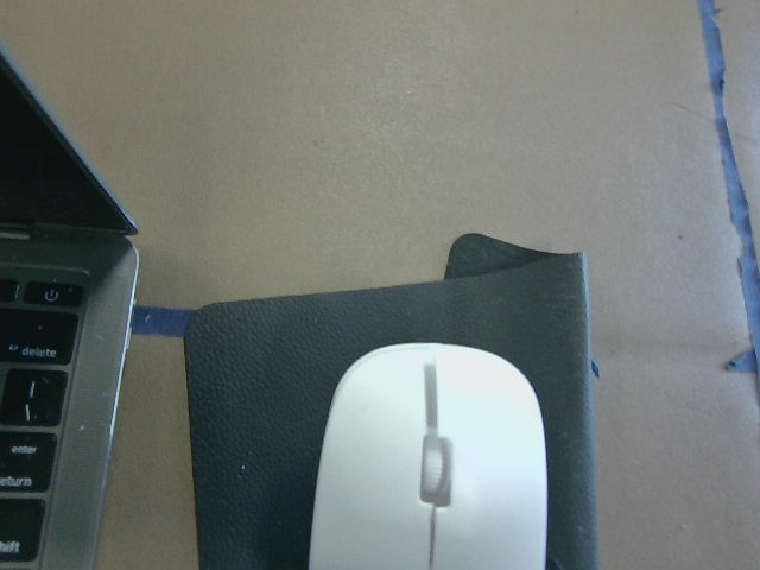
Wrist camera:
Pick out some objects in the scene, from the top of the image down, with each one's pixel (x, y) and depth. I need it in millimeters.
- gray laptop: [69, 265]; 178 mm
- blue tape strip: [150, 321]; 188 mm
- black leather mouse pad: [264, 375]; 188 mm

